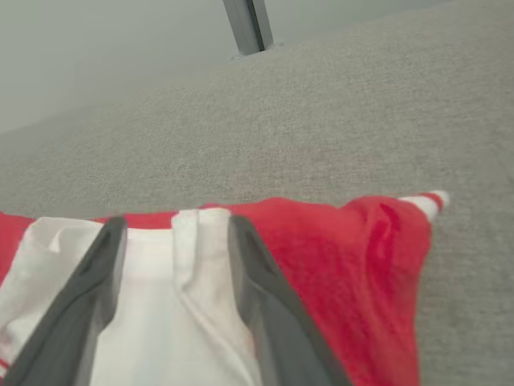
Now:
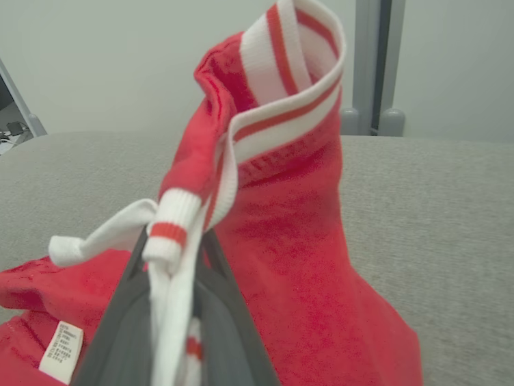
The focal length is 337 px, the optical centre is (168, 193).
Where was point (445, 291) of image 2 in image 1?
[232, 157]
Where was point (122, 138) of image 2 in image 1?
[12, 132]
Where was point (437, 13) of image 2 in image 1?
out of view
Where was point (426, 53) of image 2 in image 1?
out of view
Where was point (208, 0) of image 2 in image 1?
out of view
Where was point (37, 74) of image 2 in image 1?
out of view
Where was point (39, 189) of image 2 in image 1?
out of view
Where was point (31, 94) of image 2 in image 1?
out of view
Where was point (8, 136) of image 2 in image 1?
out of view
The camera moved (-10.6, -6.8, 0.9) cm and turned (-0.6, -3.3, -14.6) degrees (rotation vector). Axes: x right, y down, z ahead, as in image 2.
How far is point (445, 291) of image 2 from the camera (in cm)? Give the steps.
Match in image 1: (232, 157)
Lens distortion: too large to triangulate
Depth ≈ 18.7 cm
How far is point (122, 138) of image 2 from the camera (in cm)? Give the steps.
Match in image 1: (12, 132)
Lens distortion: small
Corrected for the turn = (12, 132) rotated by (0.6, 3.3, 14.6) degrees = (55, 96)
Shift in x = 55 - 122 = -67 px
Pixels from centre = 55 - 168 = -113 px
Depth = (focal length × move right - pixels from centre × move ahead) / shift = (337 × (-10.6) - (-113) × 0.9) / (-67) = (-3572.2 - (-101.7)) / (-67) = -3470.5 / (-67) = 51.8 cm
